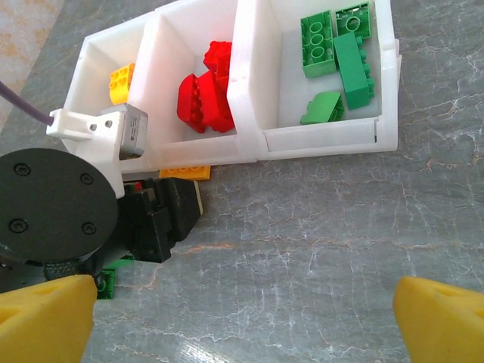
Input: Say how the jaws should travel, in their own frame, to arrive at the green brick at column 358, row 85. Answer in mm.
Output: right 98, up 34 and forward 196
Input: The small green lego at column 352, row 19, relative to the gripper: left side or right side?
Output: right
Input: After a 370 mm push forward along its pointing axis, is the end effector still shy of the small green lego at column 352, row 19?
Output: No.
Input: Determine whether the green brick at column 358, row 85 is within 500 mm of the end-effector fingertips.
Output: Yes.
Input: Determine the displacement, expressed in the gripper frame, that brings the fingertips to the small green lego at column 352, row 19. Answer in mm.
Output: right 105, up 88 and forward 259
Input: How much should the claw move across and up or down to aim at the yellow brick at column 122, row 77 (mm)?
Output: left 164 and up 23
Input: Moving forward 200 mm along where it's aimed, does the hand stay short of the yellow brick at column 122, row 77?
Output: Yes.
